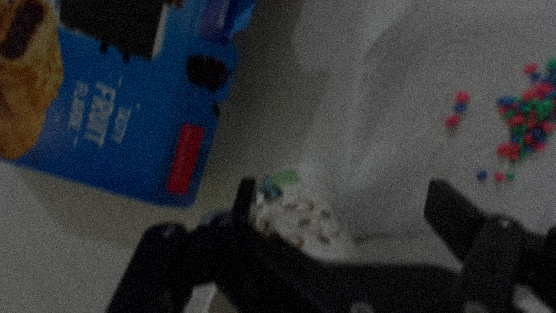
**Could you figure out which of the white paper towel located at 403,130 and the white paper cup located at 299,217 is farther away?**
The white paper towel.

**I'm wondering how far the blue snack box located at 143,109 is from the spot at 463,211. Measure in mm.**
About 169 millimetres.

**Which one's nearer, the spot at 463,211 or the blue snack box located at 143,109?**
The spot at 463,211.

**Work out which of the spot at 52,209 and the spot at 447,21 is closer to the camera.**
The spot at 447,21.

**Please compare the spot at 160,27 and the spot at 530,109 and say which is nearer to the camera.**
The spot at 160,27.

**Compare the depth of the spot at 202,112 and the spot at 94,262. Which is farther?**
The spot at 94,262.

